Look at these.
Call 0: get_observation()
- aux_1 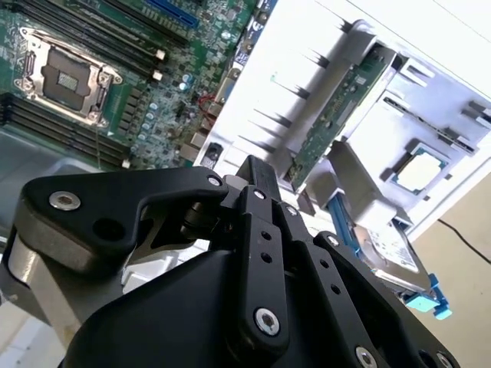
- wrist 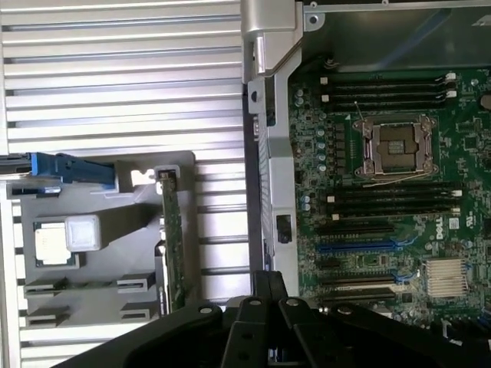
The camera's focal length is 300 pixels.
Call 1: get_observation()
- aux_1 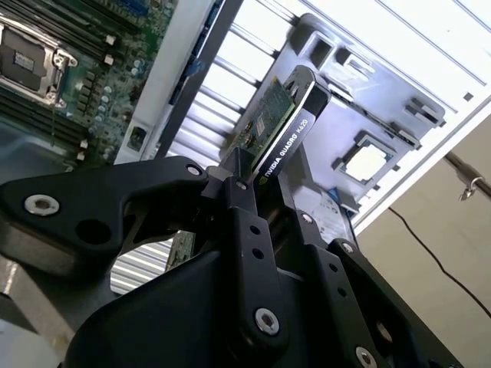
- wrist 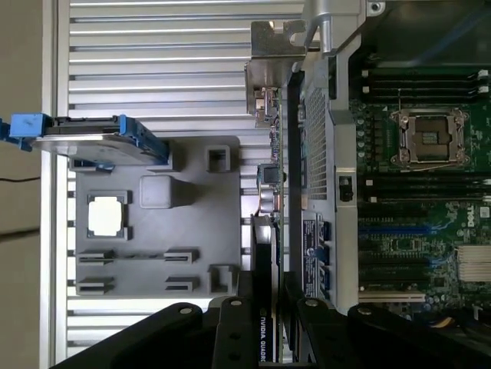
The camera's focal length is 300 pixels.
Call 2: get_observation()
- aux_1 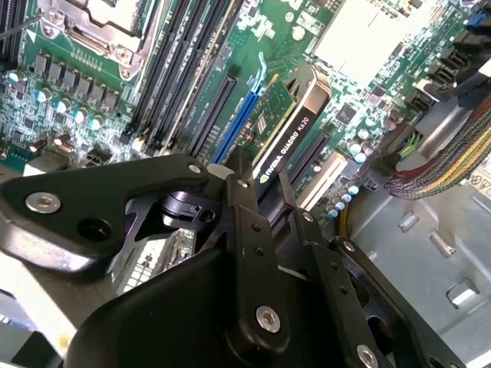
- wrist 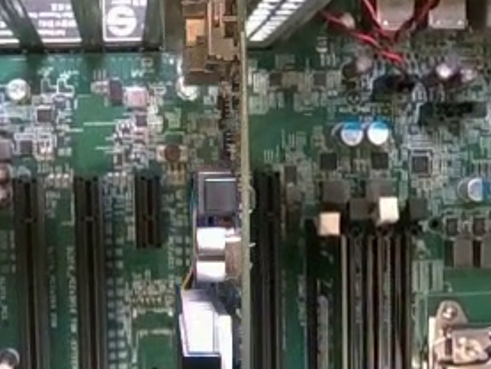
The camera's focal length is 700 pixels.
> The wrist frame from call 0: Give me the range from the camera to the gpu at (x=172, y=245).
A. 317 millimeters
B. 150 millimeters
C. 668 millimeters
A
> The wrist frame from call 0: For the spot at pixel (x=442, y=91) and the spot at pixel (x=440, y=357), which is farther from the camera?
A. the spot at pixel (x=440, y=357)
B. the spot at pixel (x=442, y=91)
B
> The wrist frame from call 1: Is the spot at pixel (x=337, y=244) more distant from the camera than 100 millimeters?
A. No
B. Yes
B
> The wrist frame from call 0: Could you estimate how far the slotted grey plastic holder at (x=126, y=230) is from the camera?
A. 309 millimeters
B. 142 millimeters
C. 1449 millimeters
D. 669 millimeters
A
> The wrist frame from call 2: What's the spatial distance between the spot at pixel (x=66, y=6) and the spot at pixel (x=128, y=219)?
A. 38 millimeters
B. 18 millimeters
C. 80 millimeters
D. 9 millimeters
C
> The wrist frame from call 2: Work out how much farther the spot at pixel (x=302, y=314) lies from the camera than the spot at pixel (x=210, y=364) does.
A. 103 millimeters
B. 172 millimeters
A
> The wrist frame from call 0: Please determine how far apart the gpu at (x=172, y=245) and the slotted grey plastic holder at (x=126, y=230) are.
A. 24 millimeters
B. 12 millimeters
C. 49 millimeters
C
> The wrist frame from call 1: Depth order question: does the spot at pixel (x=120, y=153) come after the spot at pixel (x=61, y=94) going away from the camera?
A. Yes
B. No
B
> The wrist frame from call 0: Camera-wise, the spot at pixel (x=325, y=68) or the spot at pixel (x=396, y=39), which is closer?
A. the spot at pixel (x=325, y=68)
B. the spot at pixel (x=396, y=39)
B
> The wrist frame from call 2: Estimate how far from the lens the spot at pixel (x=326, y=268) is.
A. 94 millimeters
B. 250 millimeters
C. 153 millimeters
B
